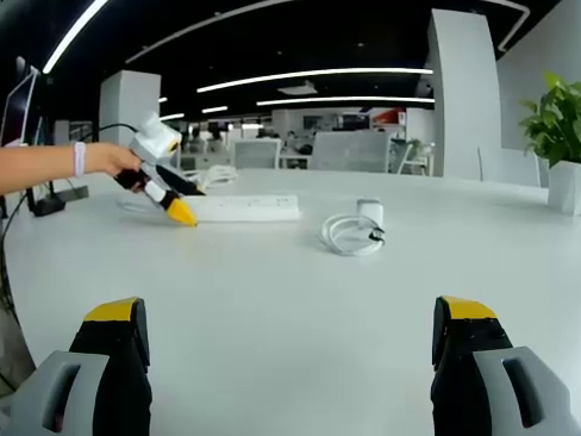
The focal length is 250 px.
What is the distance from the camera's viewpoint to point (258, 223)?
38.6 centimetres

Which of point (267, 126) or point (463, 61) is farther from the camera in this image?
point (267, 126)

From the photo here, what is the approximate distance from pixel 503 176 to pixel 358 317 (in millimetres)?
1381

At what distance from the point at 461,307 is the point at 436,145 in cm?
335.7

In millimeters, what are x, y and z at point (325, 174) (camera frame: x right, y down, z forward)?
(137, -168, 959)

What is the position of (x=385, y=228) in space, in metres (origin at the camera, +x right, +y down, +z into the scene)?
(0.141, 0.017, 0.358)

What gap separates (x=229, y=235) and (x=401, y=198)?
1.366 feet

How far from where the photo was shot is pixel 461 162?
2383 millimetres

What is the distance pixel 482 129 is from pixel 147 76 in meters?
6.215

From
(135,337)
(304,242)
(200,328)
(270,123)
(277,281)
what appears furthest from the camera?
(270,123)

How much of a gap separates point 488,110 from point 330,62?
3.005 meters

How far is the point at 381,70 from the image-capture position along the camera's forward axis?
12.256ft

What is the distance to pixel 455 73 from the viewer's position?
207.0 cm

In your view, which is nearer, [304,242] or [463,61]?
[304,242]

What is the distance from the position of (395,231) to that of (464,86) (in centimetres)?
295.6

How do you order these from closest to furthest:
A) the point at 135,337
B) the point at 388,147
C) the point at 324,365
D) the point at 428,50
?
1. the point at 135,337
2. the point at 324,365
3. the point at 388,147
4. the point at 428,50

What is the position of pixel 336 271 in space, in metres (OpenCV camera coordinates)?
(0.045, 0.053, 0.244)

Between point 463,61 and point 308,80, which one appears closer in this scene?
point 463,61

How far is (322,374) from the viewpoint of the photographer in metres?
0.123

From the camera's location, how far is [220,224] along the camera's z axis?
38.0 cm

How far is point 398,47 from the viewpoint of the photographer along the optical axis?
119.17 inches

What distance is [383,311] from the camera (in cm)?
17.6

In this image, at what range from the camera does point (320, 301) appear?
0.636 feet
